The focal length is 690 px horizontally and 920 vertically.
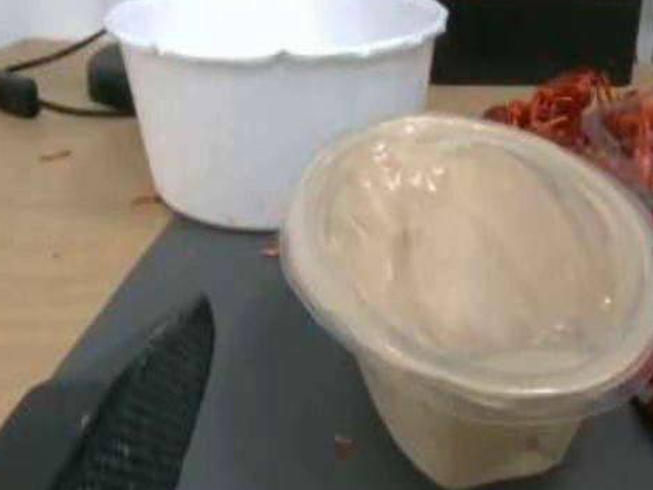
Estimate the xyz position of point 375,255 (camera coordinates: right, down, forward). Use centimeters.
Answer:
(2.2, 0.3, 30.0)

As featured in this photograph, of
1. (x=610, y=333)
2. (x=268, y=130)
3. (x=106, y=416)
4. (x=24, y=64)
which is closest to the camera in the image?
(x=106, y=416)

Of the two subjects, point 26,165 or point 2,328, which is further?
point 26,165

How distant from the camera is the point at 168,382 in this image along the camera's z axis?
0.105m

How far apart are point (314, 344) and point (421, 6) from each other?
24.6cm

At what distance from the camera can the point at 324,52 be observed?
1.260ft

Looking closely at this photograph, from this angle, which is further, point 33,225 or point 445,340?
point 33,225

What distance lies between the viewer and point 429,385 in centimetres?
19.1

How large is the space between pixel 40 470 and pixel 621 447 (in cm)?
23.6

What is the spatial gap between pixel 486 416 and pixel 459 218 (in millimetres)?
145

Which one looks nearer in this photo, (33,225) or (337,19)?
(33,225)

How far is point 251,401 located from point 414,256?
0.086m

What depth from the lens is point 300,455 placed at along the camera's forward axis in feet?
0.910

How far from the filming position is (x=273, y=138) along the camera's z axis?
0.404 meters

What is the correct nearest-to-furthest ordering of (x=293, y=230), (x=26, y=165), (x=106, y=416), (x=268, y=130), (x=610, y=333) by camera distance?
(x=106, y=416) → (x=610, y=333) → (x=293, y=230) → (x=268, y=130) → (x=26, y=165)

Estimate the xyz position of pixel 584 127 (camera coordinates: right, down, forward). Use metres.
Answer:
(0.180, -0.061, 0.456)

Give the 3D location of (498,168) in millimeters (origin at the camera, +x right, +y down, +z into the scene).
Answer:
(86, -29, 334)

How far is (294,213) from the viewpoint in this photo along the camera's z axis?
276 mm

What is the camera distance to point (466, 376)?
191 mm

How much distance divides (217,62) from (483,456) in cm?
22.6

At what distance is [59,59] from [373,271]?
1.985 ft

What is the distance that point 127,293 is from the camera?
1.286ft

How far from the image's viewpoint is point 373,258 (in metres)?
0.298
